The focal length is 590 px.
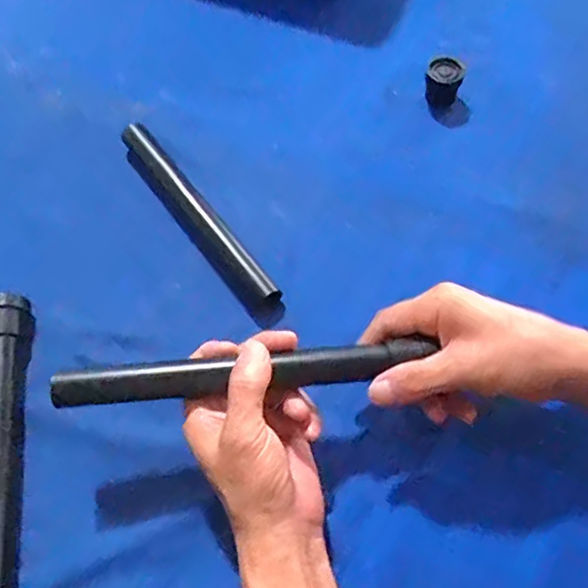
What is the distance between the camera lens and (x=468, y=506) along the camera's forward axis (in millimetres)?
399

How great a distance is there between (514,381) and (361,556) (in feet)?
0.516

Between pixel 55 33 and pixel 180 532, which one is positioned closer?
pixel 180 532

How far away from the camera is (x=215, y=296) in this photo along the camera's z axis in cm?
48.4

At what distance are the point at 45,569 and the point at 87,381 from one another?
0.134 metres

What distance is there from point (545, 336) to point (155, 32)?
48.2 cm

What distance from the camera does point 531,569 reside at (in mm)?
387

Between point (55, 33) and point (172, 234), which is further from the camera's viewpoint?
point (55, 33)

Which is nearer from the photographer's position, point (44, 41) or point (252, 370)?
point (252, 370)

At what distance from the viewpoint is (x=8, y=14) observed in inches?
25.09

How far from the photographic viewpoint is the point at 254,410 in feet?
1.146

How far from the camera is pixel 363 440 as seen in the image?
0.417 meters

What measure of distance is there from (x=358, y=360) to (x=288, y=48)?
0.352 meters

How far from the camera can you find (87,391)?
1.218ft

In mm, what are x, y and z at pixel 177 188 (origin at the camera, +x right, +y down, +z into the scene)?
(-100, -90, 501)

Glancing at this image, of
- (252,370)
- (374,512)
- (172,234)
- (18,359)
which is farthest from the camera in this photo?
(172,234)

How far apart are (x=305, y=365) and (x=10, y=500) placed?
0.748 feet

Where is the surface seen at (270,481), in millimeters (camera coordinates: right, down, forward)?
(-14, 111, 345)

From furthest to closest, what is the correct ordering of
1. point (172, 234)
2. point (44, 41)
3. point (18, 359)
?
point (44, 41), point (172, 234), point (18, 359)

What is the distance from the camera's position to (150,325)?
1.598 ft

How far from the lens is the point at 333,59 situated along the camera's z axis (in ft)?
1.854

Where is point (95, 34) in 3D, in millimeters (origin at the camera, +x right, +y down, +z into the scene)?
(-208, -272, 613)

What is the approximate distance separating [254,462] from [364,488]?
10.2 centimetres
